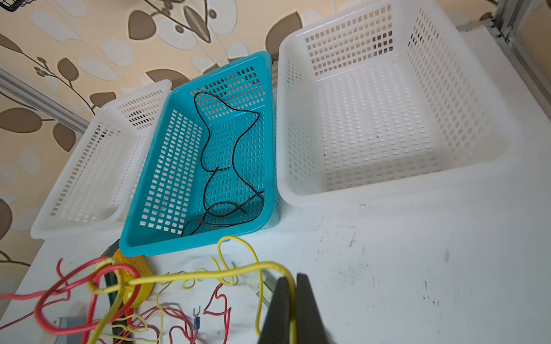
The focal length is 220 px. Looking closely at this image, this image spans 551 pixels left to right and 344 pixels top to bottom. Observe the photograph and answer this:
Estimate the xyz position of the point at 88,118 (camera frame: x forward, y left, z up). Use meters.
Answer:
(0.792, 0.626, 0.173)

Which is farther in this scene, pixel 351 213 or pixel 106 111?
pixel 106 111

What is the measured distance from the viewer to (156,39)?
52.0 centimetres

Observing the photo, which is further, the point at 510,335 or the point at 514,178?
the point at 514,178

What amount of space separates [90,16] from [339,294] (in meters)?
0.696

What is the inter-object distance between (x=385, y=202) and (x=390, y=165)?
0.058m

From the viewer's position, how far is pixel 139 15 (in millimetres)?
478

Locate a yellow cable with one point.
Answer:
(192, 277)

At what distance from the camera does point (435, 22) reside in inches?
11.72

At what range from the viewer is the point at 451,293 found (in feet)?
0.808

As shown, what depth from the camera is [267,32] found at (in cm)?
47.7

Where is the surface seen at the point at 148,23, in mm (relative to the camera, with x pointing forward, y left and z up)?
(489, 272, 303)

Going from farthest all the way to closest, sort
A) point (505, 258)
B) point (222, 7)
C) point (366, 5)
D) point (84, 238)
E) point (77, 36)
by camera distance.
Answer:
point (84, 238) → point (77, 36) → point (222, 7) → point (366, 5) → point (505, 258)

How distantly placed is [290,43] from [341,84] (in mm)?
131

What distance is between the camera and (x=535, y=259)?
22.6 cm

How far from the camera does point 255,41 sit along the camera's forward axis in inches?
19.50

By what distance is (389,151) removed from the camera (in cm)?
34.4

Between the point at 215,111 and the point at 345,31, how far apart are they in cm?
33.3
